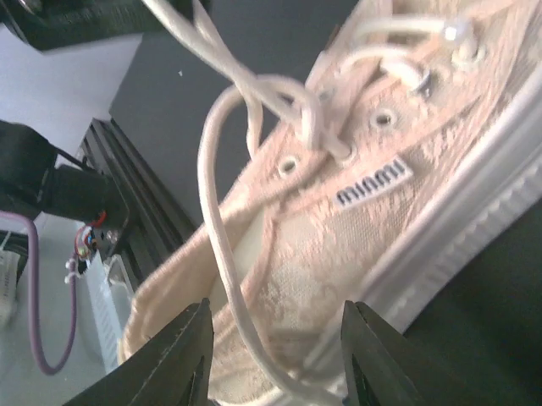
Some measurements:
lateral correction for the shoe ... Right
Tool tip up/down in camera frame to the shoe ... Up
TCP to the shoe along tool axis ... 0.026 m
